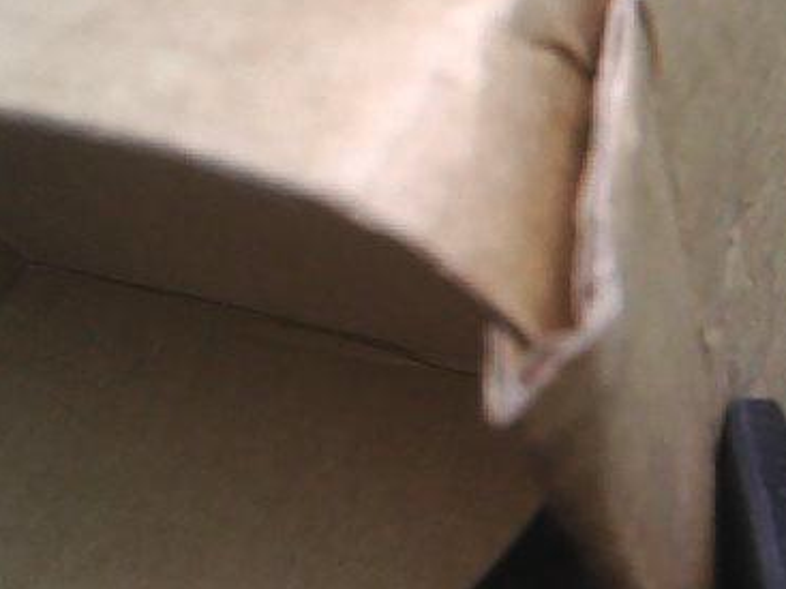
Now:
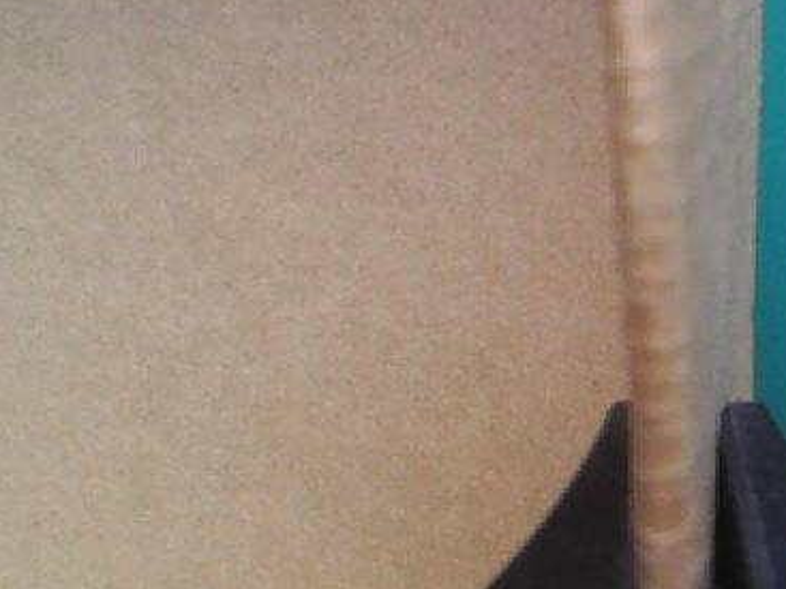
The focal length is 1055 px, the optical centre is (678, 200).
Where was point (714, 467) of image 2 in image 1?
on the gripper
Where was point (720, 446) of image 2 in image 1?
on the gripper
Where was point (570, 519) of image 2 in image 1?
on the gripper
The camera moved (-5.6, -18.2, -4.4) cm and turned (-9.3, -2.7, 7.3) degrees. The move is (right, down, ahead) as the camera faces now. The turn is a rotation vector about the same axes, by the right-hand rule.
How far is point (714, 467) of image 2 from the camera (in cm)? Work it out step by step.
In image 1: it moves with the camera, so can't triangulate
Depth by eye ≈ 10.3 cm
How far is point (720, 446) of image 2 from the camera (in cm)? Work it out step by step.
In image 1: it moves with the camera, so can't triangulate
Depth by eye ≈ 10.6 cm
